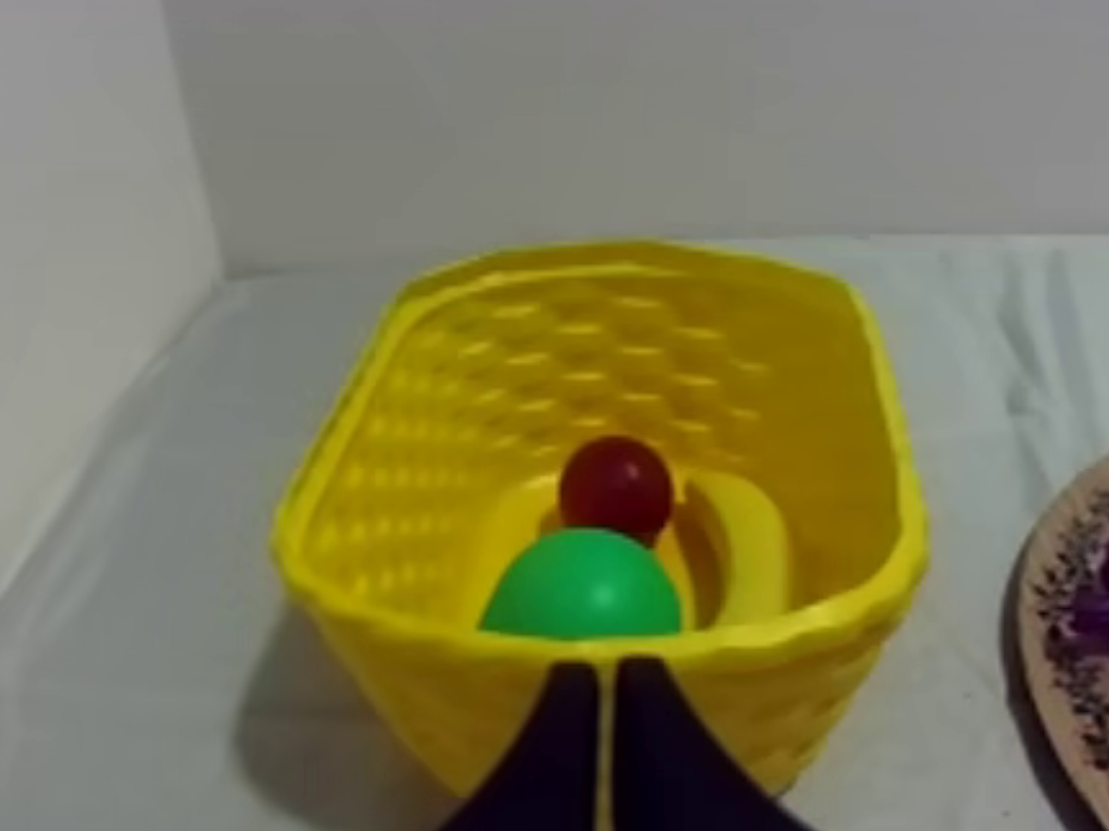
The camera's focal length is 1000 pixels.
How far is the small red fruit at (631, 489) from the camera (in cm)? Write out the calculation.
True size ~ 4.6 cm
Edges: (561, 474), (672, 498)
Size in pixels = sqrt((672 - 561)**2 + (498 - 474)**2) = 114 px
Distance from the camera = focal length * true size / size in pixels = 1000 * 4.6 / 114 = 40.4 cm
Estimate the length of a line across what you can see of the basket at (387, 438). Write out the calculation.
True size ~ 18.8 cm
Edges: (273, 521), (924, 516)
Size in pixels = sqrt((924 - 273)**2 + (521 - 516)**2) = 651 px
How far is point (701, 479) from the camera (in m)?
0.43
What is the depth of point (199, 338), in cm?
64.9
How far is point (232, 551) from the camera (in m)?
0.46
